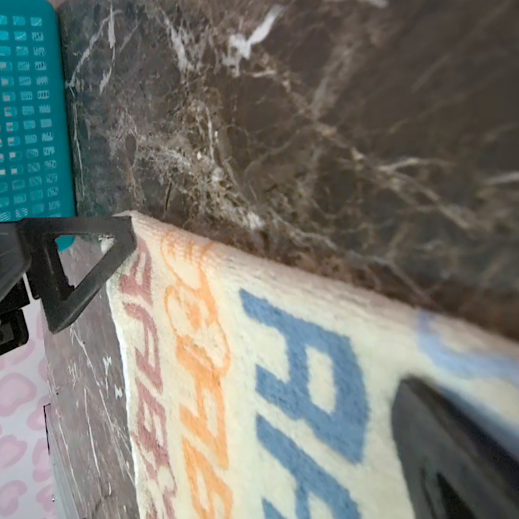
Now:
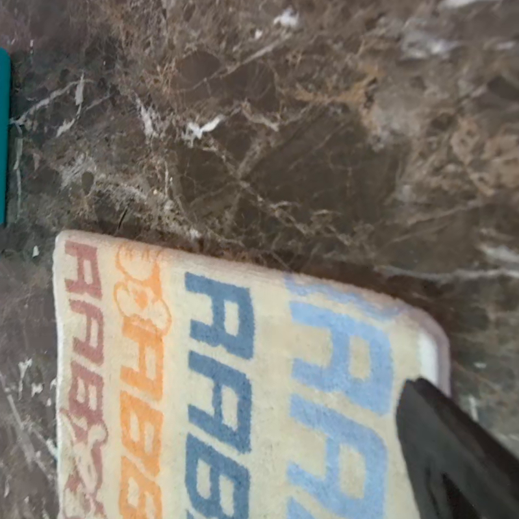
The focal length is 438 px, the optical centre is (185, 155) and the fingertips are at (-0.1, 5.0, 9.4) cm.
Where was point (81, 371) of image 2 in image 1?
[145, 393]
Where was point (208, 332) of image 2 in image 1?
[278, 388]
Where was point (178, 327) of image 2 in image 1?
[238, 367]
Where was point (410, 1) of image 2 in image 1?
out of view
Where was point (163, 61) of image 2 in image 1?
out of view
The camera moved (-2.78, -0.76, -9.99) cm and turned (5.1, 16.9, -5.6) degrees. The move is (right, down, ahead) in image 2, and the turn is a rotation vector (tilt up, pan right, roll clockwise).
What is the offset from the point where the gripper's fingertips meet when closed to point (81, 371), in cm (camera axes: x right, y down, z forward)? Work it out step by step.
Same point in image 1: (145, 393)
Lens distortion: small
With the camera's turn undone = (145, 393) rotated by (-5.1, -16.9, 5.6) degrees = (-29, 457)
Disparity in x = -29 − 81 = -110 px
Pixels from centre = -29 − 185 = -214 px
Depth = (focal length × move right − pixels from centre × move ahead) / disparity = (438 × (-2.78) − (-214) × (-9.99)) / (-110) = (-1217.64 − 2137.86) / (-110) = -3355.5 / (-110) = 30.5 cm
Right of the camera ≈ -7.2 cm
Down from the camera ≈ 14.1 cm
From the fingertips = (right, down, depth) − fingertips = (-7.2, 14.1, 30.5) − (-0.1, 5.0, 9.4) = (-7.1, 9.1, 21.1) cm
Is that point where the fingertips would close? no
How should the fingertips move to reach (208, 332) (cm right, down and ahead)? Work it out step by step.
Same point in image 1: (278, 388)
Lens distortion: small
With the camera's turn undone = (278, 388) rotated by (-5.1, -16.9, 5.6) degrees = (123, 440)
Disparity in y = 440 − 332 = 108 px
Pixels from centre = 440 − 155 = 285 px
Depth = (focal length × move down − pixels from centre × move ahead) / disparity = (438 × (-0.76) − 285 × (-9.99)) / 108 = (-332.88 − (-2847.15)) / 108 = 2514.27 / 108 = 23.3 cm
Right of the camera ≈ 1.2 cm
Down from the camera ≈ 8.8 cm
From the fingertips = (right, down, depth) − fingertips = (1.2, 8.8, 23.3) − (-0.1, 5.0, 9.4) = (1.3, 3.8, 13.9) cm
Is that point where the fingertips would close? no
